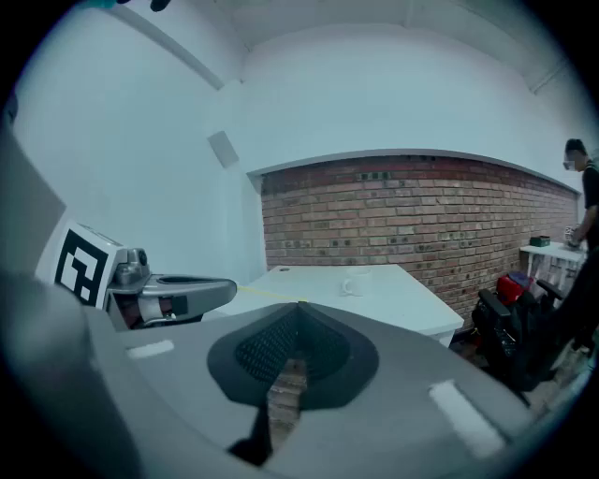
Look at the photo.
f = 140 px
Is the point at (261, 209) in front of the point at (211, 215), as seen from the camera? nope
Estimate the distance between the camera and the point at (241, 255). 33 inches
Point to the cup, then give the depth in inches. (353, 284), 19 inches
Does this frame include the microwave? nope
